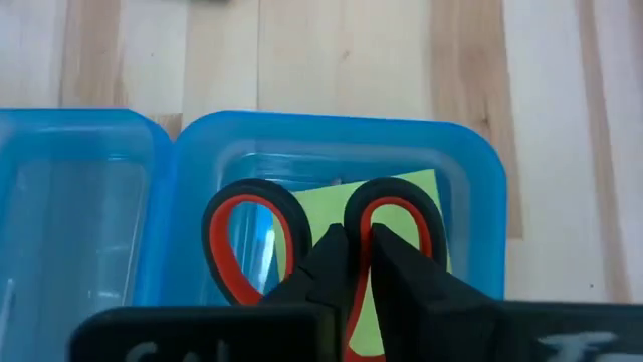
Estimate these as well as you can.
Comparing the surface at (333, 157) with the red-handled scissors near (298, 223), the object at greater depth is the surface at (333, 157).
Measured point to point, the surface at (597, 79) and the red-handled scissors near (298, 223) are 16 cm apart.
Looking at the surface at (34, 92) and the surface at (284, 301), what sits nearer the lens is the surface at (284, 301).
Relative to the camera, the surface at (157, 158) sits at a depth of 17 cm.
The surface at (188, 164) appears at a camera distance of 17 cm.
The surface at (597, 79) is at a depth of 16 cm.
